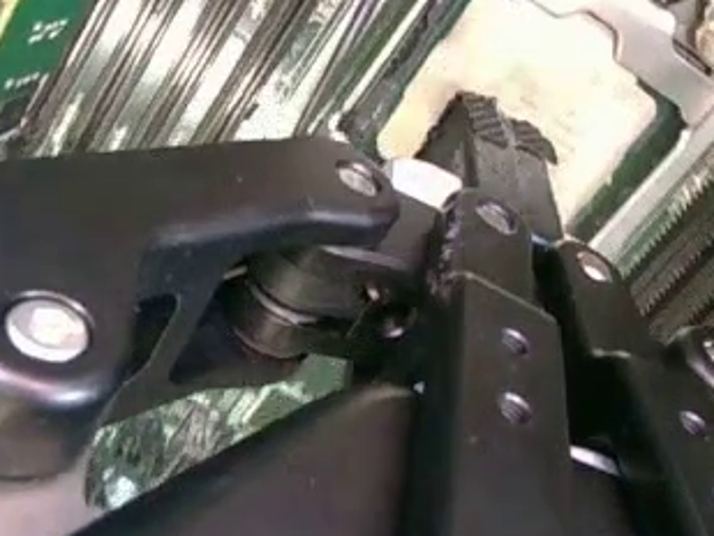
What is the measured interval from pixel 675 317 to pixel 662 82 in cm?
6.0

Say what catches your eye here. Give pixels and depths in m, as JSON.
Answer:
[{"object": "cpu", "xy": [578, 91], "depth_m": 0.168}]

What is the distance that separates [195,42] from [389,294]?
0.081 meters

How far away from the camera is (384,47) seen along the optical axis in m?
0.169

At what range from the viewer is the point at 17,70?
0.154 metres

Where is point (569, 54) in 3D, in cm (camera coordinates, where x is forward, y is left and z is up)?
(16.5, -3.9, 3.9)

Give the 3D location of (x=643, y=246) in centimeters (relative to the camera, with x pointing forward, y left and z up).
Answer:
(19.3, -6.1, 0.5)

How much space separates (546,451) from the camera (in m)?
0.079

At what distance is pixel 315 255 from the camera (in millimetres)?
106

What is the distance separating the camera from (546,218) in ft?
0.450

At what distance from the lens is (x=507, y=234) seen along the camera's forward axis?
0.122 meters

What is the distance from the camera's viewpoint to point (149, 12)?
168 mm

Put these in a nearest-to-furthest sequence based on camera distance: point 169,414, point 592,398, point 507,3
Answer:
1. point 592,398
2. point 507,3
3. point 169,414

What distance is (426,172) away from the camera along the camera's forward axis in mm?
136

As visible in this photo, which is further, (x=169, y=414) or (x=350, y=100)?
(x=169, y=414)

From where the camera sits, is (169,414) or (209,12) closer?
(209,12)
